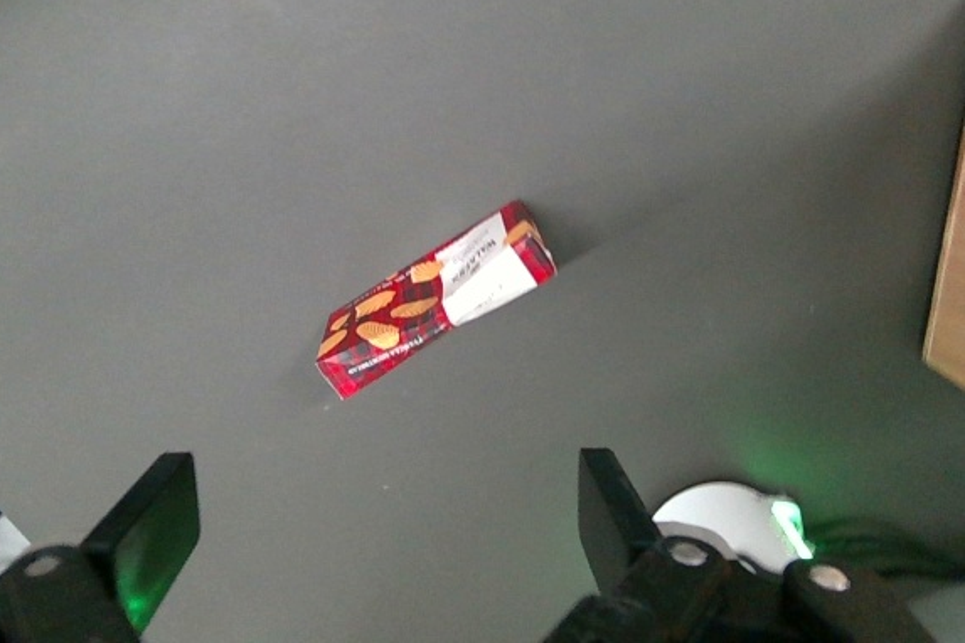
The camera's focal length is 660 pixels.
Are you pointing at the red cookie box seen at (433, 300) closely enough that the miss is under 0.94 in? nope
Distance from the jaw tips to the red cookie box along the approach axis? Roughly is fine. Reply in plain English. It's 15 in.
